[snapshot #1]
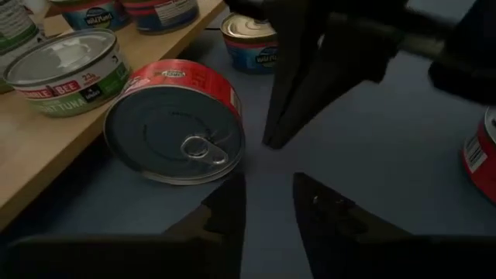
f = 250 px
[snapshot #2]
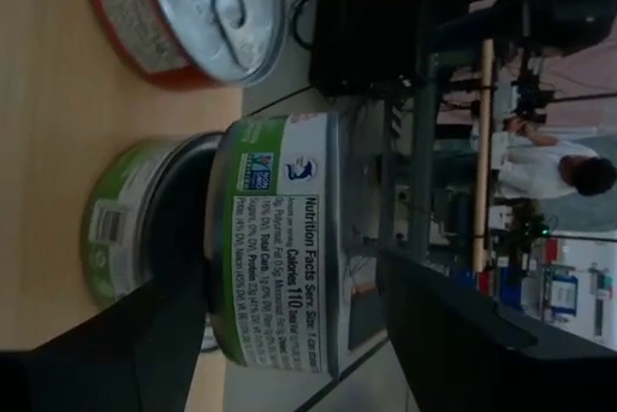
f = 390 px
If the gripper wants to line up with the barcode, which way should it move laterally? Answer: left
